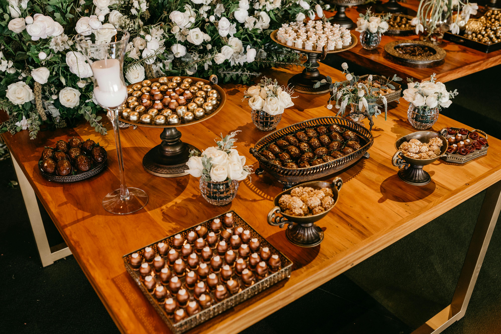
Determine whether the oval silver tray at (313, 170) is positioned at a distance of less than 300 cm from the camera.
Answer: yes
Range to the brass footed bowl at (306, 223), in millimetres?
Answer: 1227 mm
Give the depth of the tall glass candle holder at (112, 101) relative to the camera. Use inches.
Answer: 49 in
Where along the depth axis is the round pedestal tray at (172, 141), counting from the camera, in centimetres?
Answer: 147 cm
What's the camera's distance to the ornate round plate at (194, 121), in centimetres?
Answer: 136 cm
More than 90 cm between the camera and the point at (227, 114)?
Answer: yes
